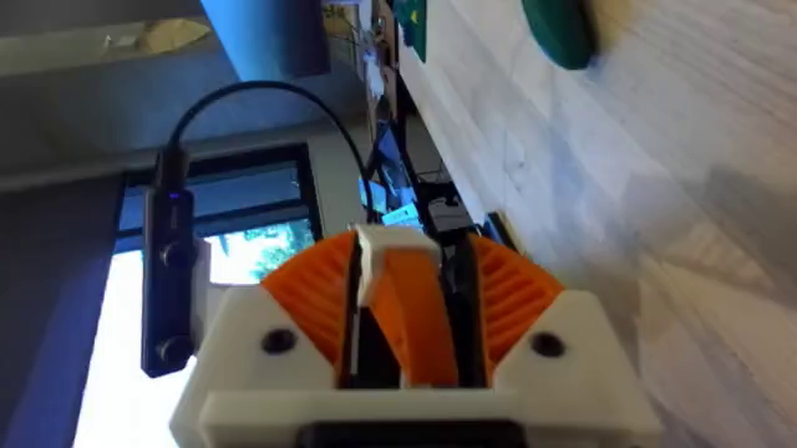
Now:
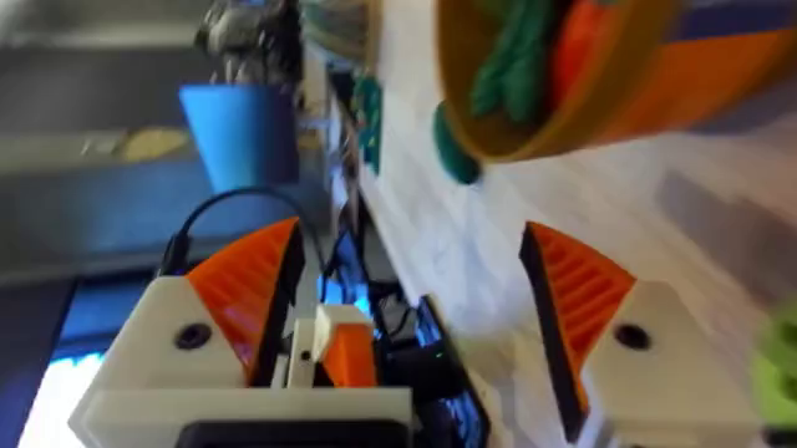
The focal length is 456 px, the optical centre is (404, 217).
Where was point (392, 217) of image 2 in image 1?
[445, 111]
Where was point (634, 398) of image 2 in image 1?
on the gripper
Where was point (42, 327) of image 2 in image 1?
[99, 224]
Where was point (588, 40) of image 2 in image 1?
out of view
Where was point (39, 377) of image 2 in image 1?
[104, 269]
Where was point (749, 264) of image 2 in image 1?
out of view
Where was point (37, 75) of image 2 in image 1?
out of view
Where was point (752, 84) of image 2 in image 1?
out of view
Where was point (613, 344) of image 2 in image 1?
on the gripper
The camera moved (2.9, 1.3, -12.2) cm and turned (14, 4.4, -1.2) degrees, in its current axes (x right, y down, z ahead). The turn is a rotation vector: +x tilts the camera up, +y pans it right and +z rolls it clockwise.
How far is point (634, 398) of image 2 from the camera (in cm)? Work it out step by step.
In image 1: it moves with the camera, so can't triangulate
Depth by eye: about 8.8 cm
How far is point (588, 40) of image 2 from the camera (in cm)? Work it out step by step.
In image 1: out of view, so can't triangulate
Depth by eye: about 17.7 cm
